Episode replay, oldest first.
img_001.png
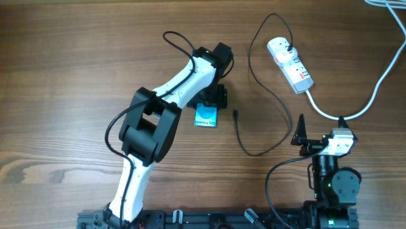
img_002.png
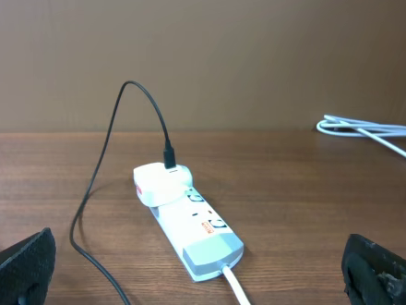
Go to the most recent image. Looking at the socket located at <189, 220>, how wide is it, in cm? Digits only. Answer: 6.6
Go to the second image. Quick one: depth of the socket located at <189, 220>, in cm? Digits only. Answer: 35.0
